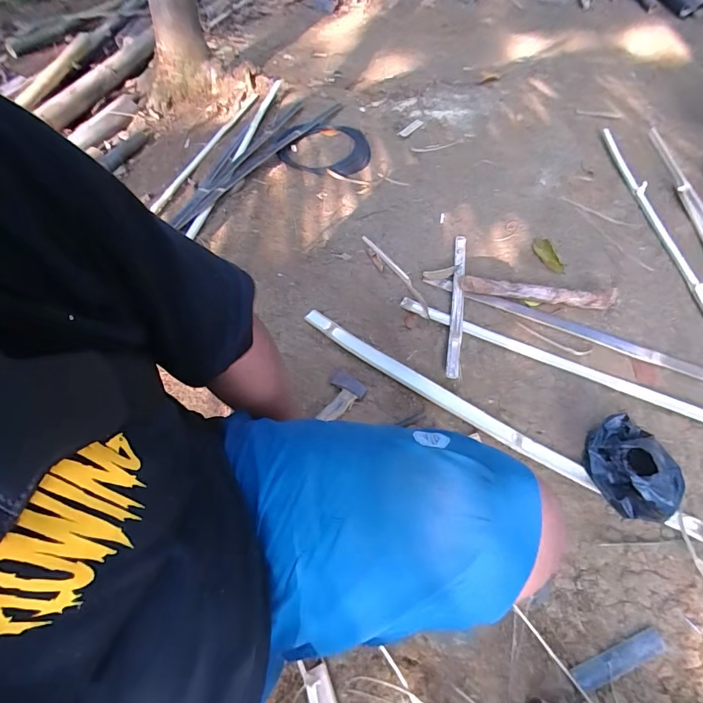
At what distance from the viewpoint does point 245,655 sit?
0.263 meters

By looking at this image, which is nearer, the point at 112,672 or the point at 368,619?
the point at 112,672

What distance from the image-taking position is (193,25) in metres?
1.588

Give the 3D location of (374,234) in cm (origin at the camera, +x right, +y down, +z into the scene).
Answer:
(7.1, -35.1, 120.3)

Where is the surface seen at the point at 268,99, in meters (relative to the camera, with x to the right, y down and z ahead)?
(-0.366, -1.123, 1.782)

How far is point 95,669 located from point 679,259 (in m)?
1.491

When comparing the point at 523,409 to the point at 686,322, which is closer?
the point at 523,409

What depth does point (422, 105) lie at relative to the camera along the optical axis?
1.568 m

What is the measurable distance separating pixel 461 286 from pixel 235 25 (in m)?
2.075

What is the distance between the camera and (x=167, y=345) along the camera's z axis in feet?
0.909

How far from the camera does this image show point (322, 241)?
3.890 feet

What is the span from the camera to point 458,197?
129.9 cm

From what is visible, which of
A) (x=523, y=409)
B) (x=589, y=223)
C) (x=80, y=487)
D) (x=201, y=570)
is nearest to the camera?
(x=80, y=487)

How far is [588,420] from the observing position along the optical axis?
2.870 ft

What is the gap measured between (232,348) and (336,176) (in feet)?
3.802

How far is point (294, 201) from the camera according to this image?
1.309m

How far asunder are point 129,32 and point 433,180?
1.953 m

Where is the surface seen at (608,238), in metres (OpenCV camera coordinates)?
(0.774, -0.340, 1.200)

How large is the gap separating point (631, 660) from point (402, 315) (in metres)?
0.771

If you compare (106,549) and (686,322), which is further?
(686,322)

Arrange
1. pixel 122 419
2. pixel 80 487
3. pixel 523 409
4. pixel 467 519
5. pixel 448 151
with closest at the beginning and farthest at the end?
pixel 80 487 < pixel 122 419 < pixel 467 519 < pixel 523 409 < pixel 448 151

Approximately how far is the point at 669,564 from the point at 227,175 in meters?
1.538

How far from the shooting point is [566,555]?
731 millimetres
